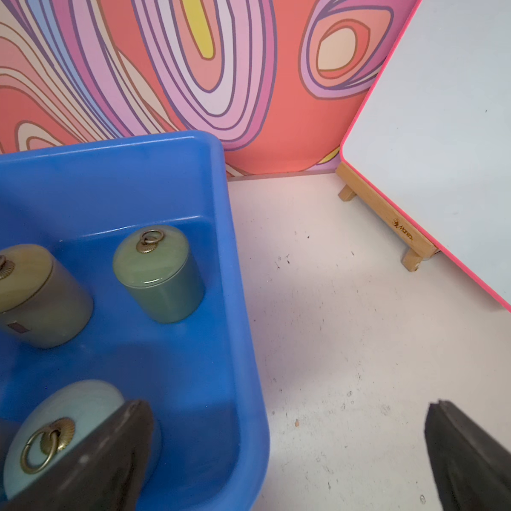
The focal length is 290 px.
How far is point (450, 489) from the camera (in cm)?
8.4
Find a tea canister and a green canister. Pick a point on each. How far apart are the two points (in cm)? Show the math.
Tea canister: pixel (39, 304), depth ~ 29.8 cm
Green canister: pixel (155, 265), depth ~ 30.0 cm
Gap in the image plane ~ 12.6 cm
Depth gap = 30.0 - 29.8 = 0.2 cm
Total distance = sqrt(gap in the image plane**2 + depth gap**2) = sqrt(12.6**2 + 0.2**2) = 12.6 cm
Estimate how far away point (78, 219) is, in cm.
42.4
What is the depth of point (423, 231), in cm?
38.2
